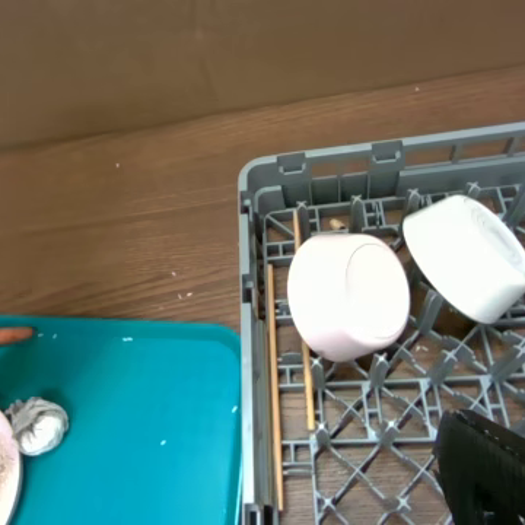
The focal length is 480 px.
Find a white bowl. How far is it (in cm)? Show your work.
Location: (346, 279)
Edges: (329, 236), (367, 352)
Span in the image = √((367 - 329)² + (352 - 236)²) = 122 px
True span ≈ 10.2 cm
Depth = focal length · true span / span in the image = 480 · 10.2 / 122 = 40.1 cm
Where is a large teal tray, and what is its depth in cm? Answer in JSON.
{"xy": [142, 376], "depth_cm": 51.8}
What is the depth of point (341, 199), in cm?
54.2
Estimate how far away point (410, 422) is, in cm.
42.7
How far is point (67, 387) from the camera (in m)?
0.531
